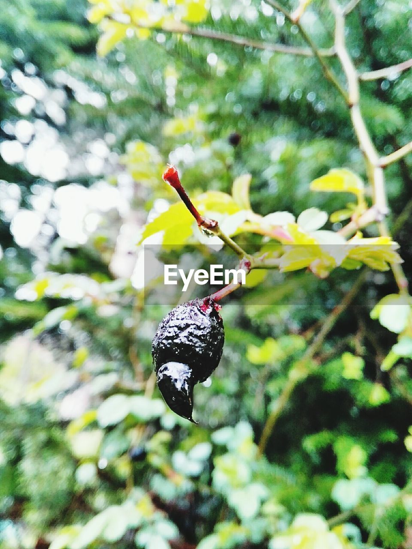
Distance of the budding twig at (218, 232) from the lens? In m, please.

0.075 m

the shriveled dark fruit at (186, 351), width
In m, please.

0.012 m

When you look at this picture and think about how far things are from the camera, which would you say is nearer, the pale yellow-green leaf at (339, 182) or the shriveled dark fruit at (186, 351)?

the shriveled dark fruit

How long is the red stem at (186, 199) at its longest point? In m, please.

0.011 m

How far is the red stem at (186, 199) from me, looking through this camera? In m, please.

0.068 m

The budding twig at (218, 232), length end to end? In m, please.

0.023 m

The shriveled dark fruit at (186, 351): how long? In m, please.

0.020 m

